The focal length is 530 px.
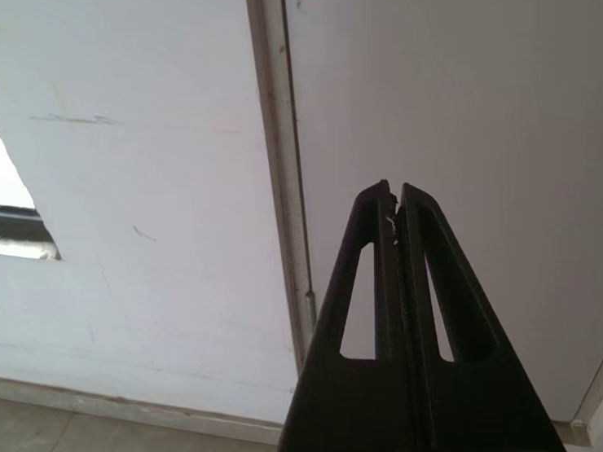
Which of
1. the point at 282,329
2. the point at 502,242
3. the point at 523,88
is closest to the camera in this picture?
the point at 523,88

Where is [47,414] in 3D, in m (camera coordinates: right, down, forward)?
(-0.625, 0.467, 1.380)

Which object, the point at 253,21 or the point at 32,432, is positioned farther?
the point at 32,432

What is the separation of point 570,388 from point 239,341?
627 millimetres

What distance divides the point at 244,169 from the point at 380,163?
200 millimetres

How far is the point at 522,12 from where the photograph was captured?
0.59 meters

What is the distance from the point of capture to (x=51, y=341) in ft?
4.06

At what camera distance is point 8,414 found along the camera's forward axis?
4.570 feet

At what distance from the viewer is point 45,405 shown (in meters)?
1.39

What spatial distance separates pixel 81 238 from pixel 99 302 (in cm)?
16.9

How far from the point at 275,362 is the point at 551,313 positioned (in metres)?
0.53

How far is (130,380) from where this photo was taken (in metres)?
1.26

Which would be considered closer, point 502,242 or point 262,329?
point 502,242

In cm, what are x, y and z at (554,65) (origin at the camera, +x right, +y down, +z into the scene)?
(30.2, -19.2, 61.2)

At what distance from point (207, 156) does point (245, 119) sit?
0.311ft

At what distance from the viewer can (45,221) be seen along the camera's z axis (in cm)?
99.2

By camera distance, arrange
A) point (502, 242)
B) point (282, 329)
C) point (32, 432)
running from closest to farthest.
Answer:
1. point (502, 242)
2. point (282, 329)
3. point (32, 432)

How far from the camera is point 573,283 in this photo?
0.79 m

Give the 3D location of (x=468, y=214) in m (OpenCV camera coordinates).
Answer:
(0.248, -0.017, 0.774)

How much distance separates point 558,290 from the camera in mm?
810

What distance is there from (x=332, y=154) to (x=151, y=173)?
287mm

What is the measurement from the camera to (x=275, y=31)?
0.69 metres

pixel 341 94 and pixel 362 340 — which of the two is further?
pixel 362 340
